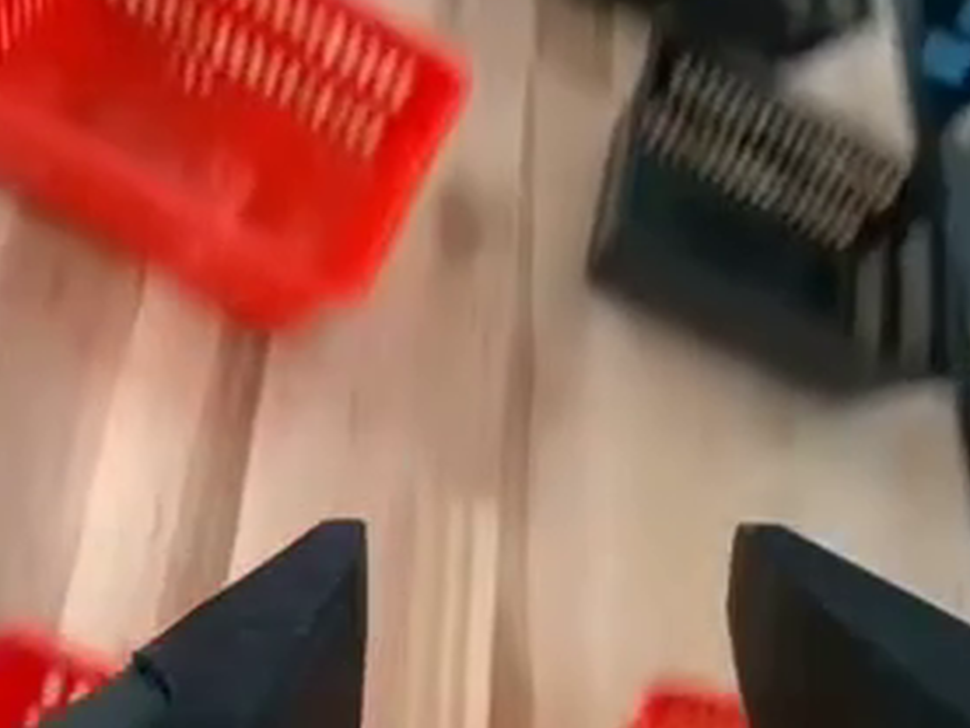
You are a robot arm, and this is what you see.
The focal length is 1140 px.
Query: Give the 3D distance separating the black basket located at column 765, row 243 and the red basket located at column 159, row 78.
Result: 269 mm
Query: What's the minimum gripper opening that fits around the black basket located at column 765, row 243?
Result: 152 mm
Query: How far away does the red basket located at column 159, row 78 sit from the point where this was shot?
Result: 403 mm
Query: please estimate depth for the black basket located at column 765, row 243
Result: 509 mm
